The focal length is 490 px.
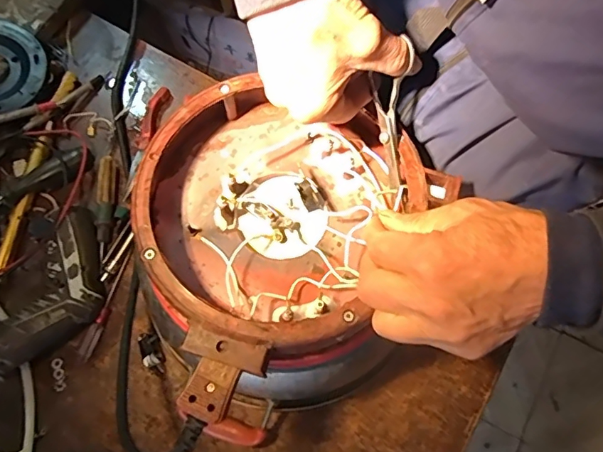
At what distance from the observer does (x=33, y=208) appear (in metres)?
0.54

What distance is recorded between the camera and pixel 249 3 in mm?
277

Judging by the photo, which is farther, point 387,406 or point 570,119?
point 387,406

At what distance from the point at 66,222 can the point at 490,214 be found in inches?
16.46

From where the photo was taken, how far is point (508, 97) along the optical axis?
0.27 m

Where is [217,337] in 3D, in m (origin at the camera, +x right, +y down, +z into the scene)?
(-0.054, 0.071, 0.315)

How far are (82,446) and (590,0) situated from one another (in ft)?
1.73

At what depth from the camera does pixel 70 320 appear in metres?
0.48

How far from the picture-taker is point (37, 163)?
55.6cm

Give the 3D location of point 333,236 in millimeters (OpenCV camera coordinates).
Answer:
(26, 8, 387)

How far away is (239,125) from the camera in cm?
41.6

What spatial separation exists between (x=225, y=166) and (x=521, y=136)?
229 millimetres

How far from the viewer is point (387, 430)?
1.526ft

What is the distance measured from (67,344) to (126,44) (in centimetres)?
36.3

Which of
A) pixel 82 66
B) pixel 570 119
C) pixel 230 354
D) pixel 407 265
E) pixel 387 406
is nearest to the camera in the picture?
pixel 570 119

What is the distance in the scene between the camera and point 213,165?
1.322 feet

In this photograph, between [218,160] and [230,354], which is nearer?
[230,354]

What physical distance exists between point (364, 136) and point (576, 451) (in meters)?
1.08

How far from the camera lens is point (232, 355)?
1.027 ft

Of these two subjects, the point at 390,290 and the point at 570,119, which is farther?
the point at 390,290

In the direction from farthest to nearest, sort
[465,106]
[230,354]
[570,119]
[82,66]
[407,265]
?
[82,66], [465,106], [230,354], [407,265], [570,119]

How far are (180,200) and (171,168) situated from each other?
1.15 inches

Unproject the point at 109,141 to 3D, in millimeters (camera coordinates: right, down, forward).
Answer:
(-220, -98, 563)
